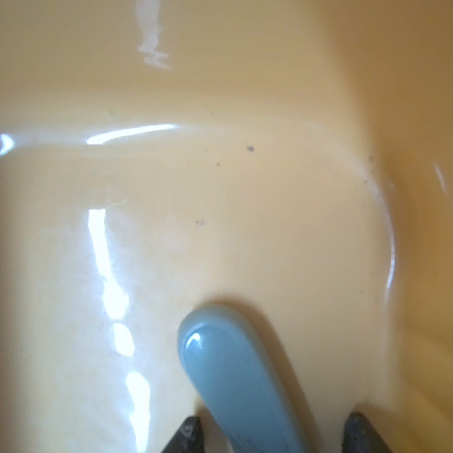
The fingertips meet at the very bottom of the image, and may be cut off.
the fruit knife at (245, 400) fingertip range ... 1.4 cm
